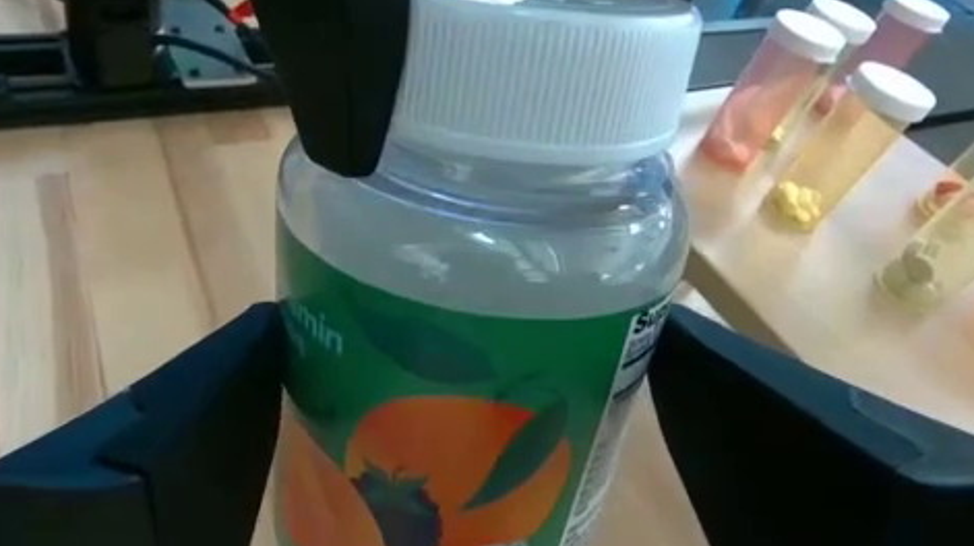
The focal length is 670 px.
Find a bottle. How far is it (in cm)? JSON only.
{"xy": [480, 263], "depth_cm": 7.6}
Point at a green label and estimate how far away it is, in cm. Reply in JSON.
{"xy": [458, 408], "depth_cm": 8.2}
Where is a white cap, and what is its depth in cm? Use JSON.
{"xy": [551, 52], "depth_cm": 6.9}
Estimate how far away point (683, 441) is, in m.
0.093
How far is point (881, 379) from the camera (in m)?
0.208
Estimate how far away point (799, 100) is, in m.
0.252
